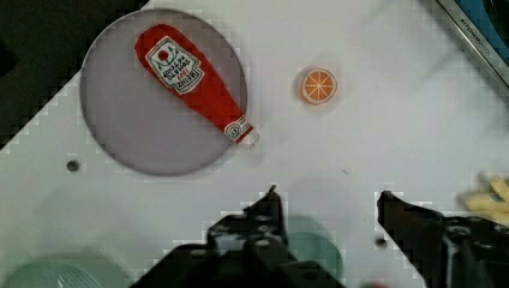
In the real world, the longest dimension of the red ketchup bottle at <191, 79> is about 22 cm.
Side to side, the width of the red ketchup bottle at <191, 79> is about 6 cm.
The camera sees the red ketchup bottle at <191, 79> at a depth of 52 cm.
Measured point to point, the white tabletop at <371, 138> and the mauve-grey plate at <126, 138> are 37 cm apart.
